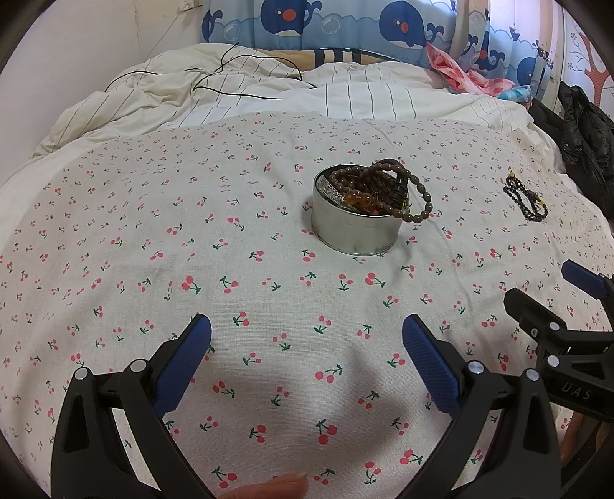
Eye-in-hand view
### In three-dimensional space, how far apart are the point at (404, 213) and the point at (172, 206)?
24.8 cm

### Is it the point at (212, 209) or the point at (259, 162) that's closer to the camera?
the point at (212, 209)

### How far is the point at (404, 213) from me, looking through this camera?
19.5 cm

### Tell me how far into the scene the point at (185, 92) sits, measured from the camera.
50.9 cm

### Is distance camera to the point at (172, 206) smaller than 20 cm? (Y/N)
N

